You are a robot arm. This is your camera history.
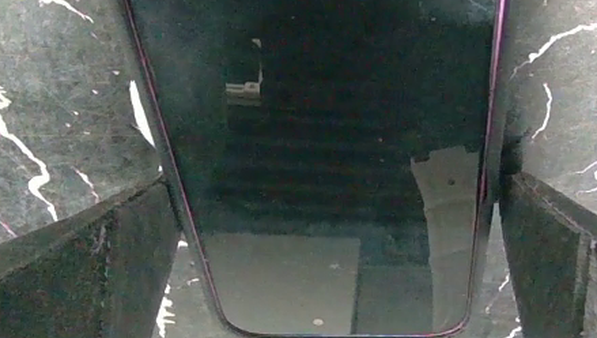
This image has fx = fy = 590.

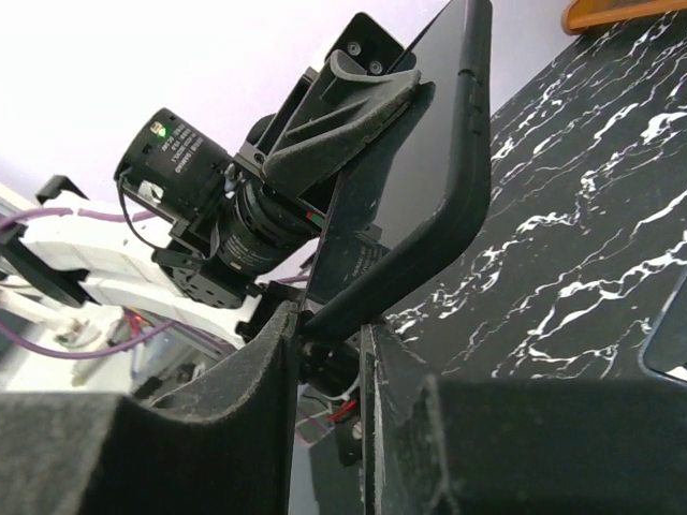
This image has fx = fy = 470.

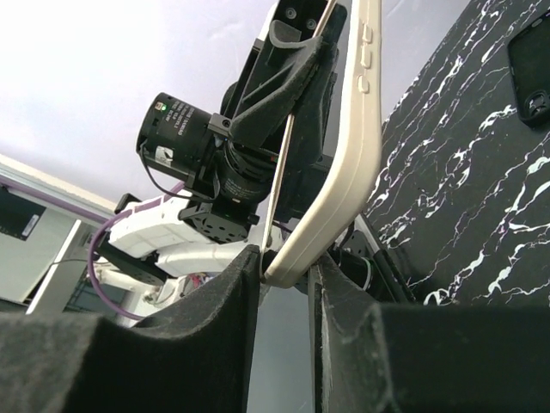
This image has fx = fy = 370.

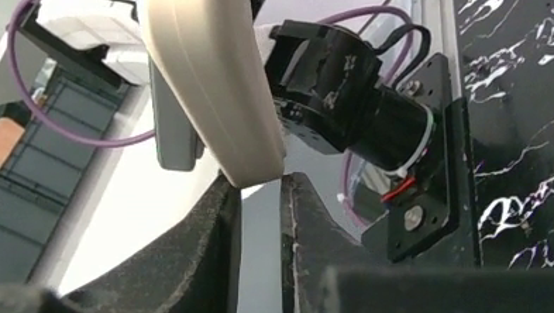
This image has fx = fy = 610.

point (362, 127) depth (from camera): 46.2 cm
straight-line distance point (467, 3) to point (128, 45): 30.8 cm
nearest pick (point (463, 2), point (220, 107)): Point (220, 107)
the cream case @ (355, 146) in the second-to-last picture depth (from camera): 9.9 cm
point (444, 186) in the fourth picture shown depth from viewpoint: 44.1 cm
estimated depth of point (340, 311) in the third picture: 7.8 cm
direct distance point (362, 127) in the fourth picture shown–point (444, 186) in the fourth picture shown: 7.4 cm
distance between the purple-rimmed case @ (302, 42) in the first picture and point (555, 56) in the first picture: 5.5 cm
